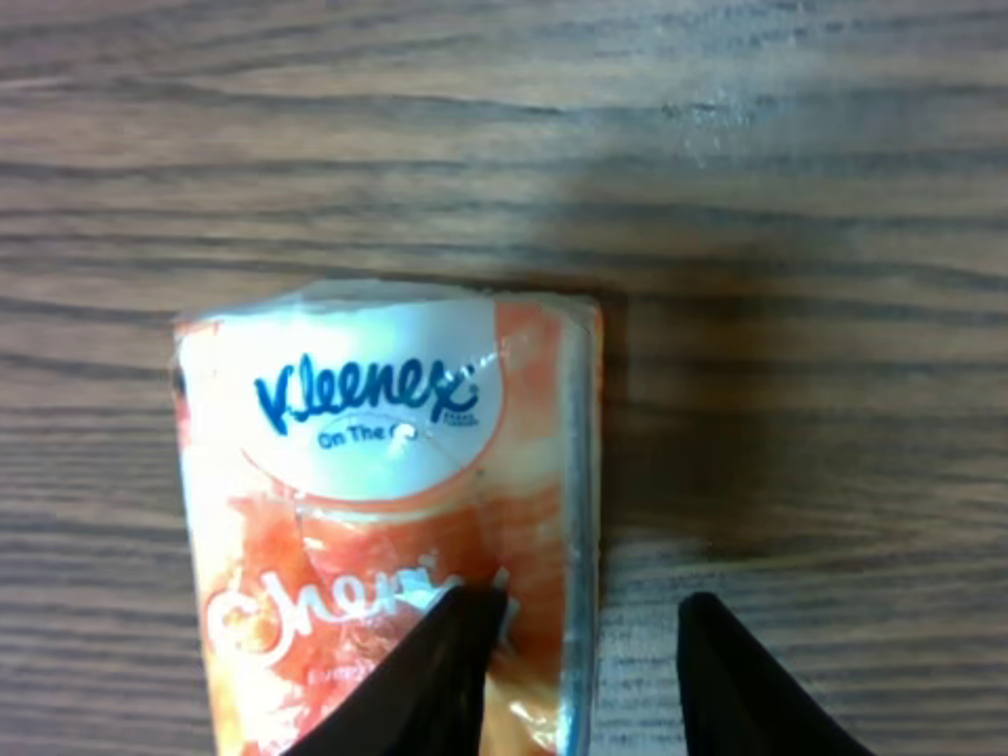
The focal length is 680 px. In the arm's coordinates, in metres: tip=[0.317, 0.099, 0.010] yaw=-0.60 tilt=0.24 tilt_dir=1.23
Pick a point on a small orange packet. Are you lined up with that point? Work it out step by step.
Small orange packet: at (387, 402)
Going straight down, the gripper lands at: (587, 625)
Offset right in the image ≈ -0.025 m
Offset up in the image ≈ 0.033 m
Image right, in the arm's axes = (cos(yaw), sin(yaw)) = (cos(-0.60), sin(-0.60)) = (0.825, -0.565)
Image up, in the arm's axes = (-sin(yaw), cos(yaw)) = (0.565, 0.825)
Move = offset right · image right + offset up · image up = -0.025 · (0.825, -0.565) + 0.033 · (0.565, 0.825) = (-0.002, 0.041) m
New position = tip + move = (0.317, 0.099) + (-0.002, 0.041) = (0.315, 0.140) m
Distance to move = √((-0.002)² + 0.041²) = 0.041 m
Lined up (within 0.02 m)? 0.041 ≥ 0.02, so no
